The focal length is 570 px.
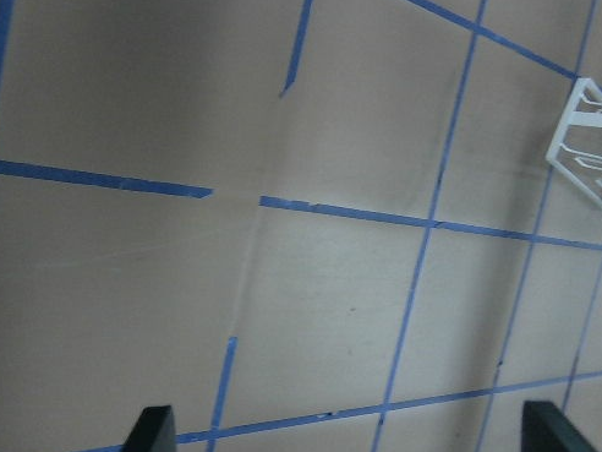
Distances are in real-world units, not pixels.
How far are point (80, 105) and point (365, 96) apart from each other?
11.34 inches

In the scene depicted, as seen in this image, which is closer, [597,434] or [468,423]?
[468,423]

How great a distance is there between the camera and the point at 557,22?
2.482ft

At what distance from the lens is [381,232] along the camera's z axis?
647mm

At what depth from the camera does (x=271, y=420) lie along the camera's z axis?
2.009 feet

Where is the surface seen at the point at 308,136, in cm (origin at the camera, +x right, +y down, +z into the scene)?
(0.8, -8.8, 55.8)

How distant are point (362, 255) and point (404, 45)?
23.2 cm

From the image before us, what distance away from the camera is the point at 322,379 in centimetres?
64.4

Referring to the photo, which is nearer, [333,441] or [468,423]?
[333,441]

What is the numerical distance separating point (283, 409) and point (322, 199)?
232mm

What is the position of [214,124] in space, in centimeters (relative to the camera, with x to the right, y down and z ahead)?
(-7.6, -8.9, 49.7)

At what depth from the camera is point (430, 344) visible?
747 mm

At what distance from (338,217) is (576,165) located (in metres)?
0.47

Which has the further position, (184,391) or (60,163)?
(184,391)

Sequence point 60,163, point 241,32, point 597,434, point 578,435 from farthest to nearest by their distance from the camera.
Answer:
1. point 597,434
2. point 241,32
3. point 60,163
4. point 578,435

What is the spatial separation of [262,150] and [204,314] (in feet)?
0.53

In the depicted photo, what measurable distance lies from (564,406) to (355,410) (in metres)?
0.53

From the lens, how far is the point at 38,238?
432mm

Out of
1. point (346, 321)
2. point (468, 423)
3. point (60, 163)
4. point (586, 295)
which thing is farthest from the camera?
point (586, 295)

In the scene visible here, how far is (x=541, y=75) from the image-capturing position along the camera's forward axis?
759mm

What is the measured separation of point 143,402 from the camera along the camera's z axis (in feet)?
1.69

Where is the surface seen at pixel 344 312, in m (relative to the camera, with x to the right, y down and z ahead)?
(0.049, 0.098, 0.641)

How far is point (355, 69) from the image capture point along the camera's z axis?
0.57m
